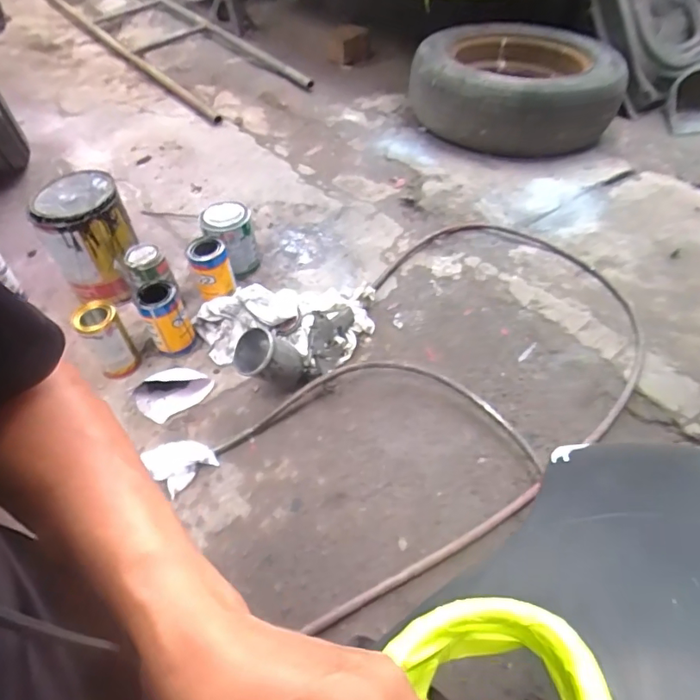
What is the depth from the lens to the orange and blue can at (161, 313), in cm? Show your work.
Edge pixels: (150, 283), (180, 354)
Actual size across the line of sight ≈ 13.9 cm
Size in the image = √((180 − 150)² + (354 − 283)²) = 77 px
Focal length ≈ 500 px
Depth = focal length × actual size ÷ size in the image = 500 × 13.9 ÷ 77 = 90.3 cm
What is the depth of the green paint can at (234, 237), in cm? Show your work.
Edge pixels: (211, 204), (259, 266)
Actual size across the line of sight ≈ 16.4 cm
Size in the image = √((259 − 211)² + (266 − 204)²) = 78 px
Depth = focal length × actual size ÷ size in the image = 500 × 16.4 ÷ 78 = 105.1 cm
